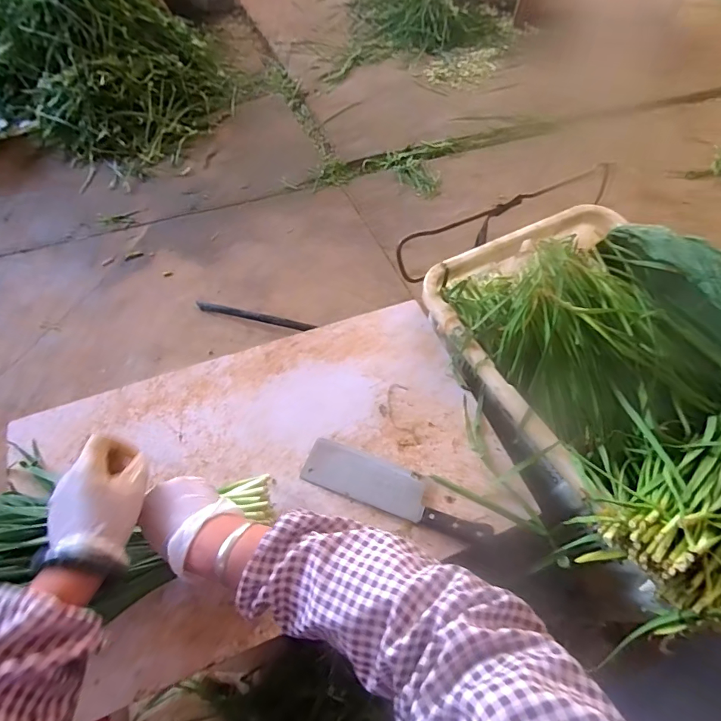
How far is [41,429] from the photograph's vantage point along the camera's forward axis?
633 mm

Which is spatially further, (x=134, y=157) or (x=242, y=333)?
(x=134, y=157)

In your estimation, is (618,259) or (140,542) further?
(618,259)

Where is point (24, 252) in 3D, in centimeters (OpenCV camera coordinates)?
(-101.4, -32.5, 133.2)

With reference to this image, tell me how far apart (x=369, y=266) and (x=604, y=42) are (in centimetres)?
180.0

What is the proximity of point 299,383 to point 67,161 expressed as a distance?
4.947 ft

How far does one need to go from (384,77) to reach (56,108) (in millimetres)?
1313

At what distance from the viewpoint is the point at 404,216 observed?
1.42 meters

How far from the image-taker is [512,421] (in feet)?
2.29

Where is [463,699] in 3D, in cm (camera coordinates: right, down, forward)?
(5.8, 19.0, 24.7)

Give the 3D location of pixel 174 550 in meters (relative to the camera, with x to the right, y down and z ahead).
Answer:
(-0.168, 0.171, 0.397)

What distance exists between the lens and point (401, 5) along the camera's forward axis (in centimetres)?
221.1

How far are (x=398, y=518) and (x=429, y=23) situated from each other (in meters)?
2.39

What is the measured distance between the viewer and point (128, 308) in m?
1.18

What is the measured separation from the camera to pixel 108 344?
1.10m

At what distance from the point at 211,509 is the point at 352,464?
9.94 inches

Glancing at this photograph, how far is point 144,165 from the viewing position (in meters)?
1.59

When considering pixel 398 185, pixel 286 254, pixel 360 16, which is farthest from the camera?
pixel 360 16

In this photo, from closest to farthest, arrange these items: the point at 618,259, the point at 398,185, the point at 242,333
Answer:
the point at 618,259, the point at 242,333, the point at 398,185

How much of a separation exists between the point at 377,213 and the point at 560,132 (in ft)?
2.61

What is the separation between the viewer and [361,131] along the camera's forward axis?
1726 mm

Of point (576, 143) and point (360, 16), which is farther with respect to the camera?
point (360, 16)

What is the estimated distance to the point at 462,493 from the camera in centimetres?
63.2
